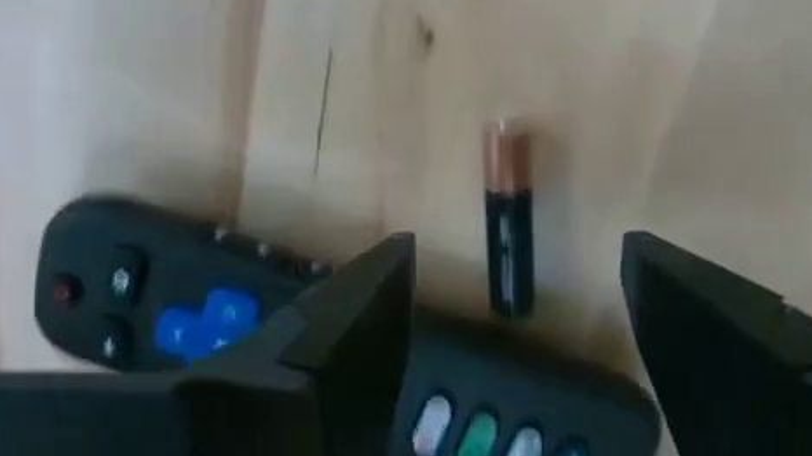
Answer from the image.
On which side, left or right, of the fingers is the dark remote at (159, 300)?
Left

